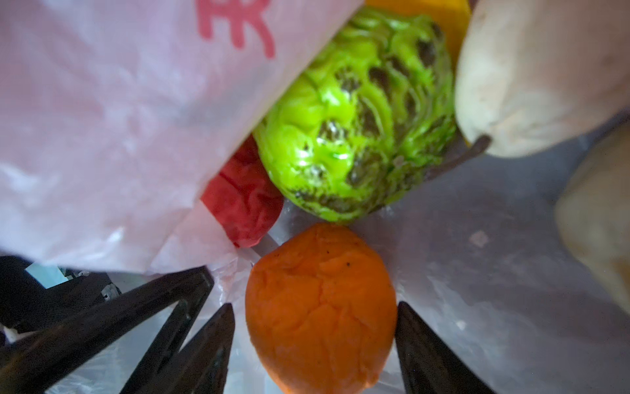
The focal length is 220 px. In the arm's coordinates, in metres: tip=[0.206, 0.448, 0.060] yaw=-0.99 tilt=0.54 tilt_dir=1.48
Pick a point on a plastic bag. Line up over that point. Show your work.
Plastic bag: at (138, 86)
Where the gripper would land: (308, 318)
Gap right in the image ~ -0.013 m
Gap up in the image ~ 0.075 m
Image right, in the arm's axes = (cos(yaw), sin(yaw)) = (cos(-0.99), sin(-0.99)) = (0.549, -0.836)
Image up, in the arm's axes = (-sin(yaw), cos(yaw)) = (0.836, 0.549)
Move = gap right * image right + gap up * image up = -0.013 * (0.549, -0.836) + 0.075 * (0.836, 0.549) = (0.056, 0.052) m
Target = tip + move = (0.206, 0.448) + (0.056, 0.052) = (0.262, 0.500) m
Distance to move = sqrt(0.056**2 + 0.052**2) = 0.076 m
Already lined up (within 0.02 m)? 0.076 >= 0.02, so no
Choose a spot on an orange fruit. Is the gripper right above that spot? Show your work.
Orange fruit: at (320, 296)
Where the gripper would land: (308, 318)
Gap right in the image ~ 0.009 m
Gap up in the image ~ 0.018 m
Image right, in the arm's axes = (cos(yaw), sin(yaw)) = (cos(-0.99), sin(-0.99)) = (0.549, -0.836)
Image up, in the arm's axes = (-sin(yaw), cos(yaw)) = (0.836, 0.549)
Move = gap right * image right + gap up * image up = 0.009 * (0.549, -0.836) + 0.018 * (0.836, 0.549) = (0.020, 0.002) m
Target = tip + move = (0.206, 0.448) + (0.020, 0.002) = (0.226, 0.450) m
Distance to move = sqrt(0.020**2 + 0.002**2) = 0.02010 m
Lined up (within 0.02 m)? 0.02010 >= 0.02, so no
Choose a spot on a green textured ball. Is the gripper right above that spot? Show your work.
Green textured ball: at (357, 127)
Where the gripper would land: (308, 318)
Gap right in the image ~ 0.023 m
Gap up in the image ~ 0.070 m
Image right, in the arm's axes = (cos(yaw), sin(yaw)) = (cos(-0.99), sin(-0.99)) = (0.549, -0.836)
Image up, in the arm's axes = (-sin(yaw), cos(yaw)) = (0.836, 0.549)
Move = gap right * image right + gap up * image up = 0.023 * (0.549, -0.836) + 0.070 * (0.836, 0.549) = (0.071, 0.019) m
Target = tip + move = (0.206, 0.448) + (0.071, 0.019) = (0.277, 0.467) m
Distance to move = sqrt(0.071**2 + 0.019**2) = 0.073 m
Lined up (within 0.02 m)? 0.073 >= 0.02, so no
